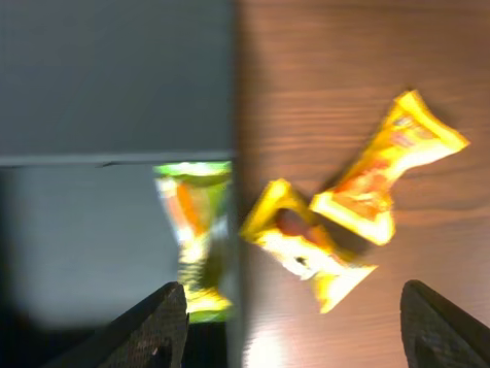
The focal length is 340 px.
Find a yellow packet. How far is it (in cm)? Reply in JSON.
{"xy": [414, 139], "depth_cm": 26.4}
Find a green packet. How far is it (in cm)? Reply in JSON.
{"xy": [193, 181], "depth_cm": 26.1}
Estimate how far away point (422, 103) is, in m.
0.296
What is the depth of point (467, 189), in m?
0.308
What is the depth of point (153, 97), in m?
0.214
